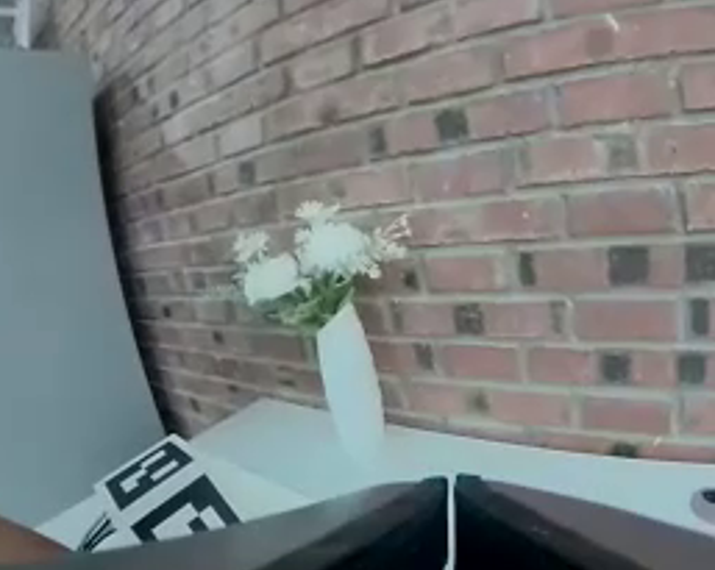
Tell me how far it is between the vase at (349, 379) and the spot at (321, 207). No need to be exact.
221 mm.
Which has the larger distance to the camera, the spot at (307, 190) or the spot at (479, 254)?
The spot at (307, 190).
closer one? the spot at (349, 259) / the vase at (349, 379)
The spot at (349, 259).
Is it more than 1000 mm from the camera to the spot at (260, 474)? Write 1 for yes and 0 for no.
0
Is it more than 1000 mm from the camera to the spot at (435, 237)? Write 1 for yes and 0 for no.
0
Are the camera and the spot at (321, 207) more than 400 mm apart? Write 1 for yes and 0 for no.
1
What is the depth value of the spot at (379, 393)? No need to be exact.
566 mm.
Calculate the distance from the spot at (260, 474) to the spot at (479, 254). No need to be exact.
415 mm.
